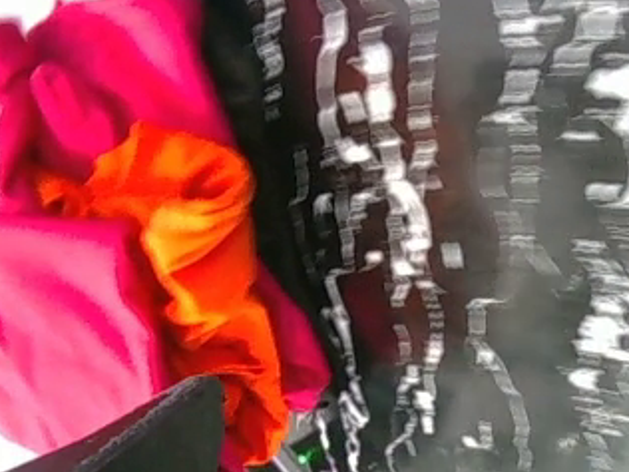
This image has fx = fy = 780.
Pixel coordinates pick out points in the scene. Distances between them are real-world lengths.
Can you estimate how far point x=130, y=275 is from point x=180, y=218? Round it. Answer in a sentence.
In the real scene, point x=180, y=218 and point x=130, y=275 are separated by 0.03 m, point to point.
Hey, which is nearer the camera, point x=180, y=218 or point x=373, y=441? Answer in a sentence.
The nearer to the camera, of point x=180, y=218 and point x=373, y=441, is point x=180, y=218.
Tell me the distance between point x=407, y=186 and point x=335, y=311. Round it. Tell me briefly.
As the crow flies, point x=407, y=186 to point x=335, y=311 is 0.12 m.
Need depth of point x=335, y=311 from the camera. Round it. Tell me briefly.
Along the camera's viewing axis, point x=335, y=311 is 0.40 m out.
